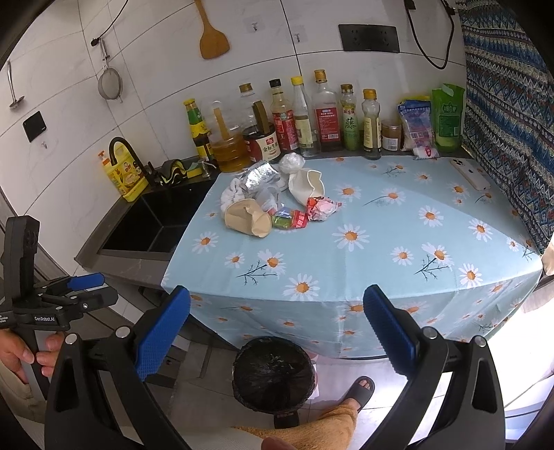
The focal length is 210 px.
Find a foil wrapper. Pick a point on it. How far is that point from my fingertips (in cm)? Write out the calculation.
Where the fingertips would meet: at (276, 288), depth ≈ 12.9 cm
Foil wrapper: at (260, 174), depth ≈ 43.6 cm
Forward = object depth - fingertip depth = 43.6 - 12.9 = 30.7 cm
Right of the fingertips ≈ -3.0 cm
Down from the fingertips ≈ -15.2 cm
Straight-line distance = √(forward² + right² + down²) = √(30.7² + (-3.0)² + (-15.2)²) = 34.4 cm
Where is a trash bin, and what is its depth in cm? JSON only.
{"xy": [274, 375], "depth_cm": 61.3}
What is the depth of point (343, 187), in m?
0.475
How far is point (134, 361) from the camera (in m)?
0.057
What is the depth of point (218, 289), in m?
0.361
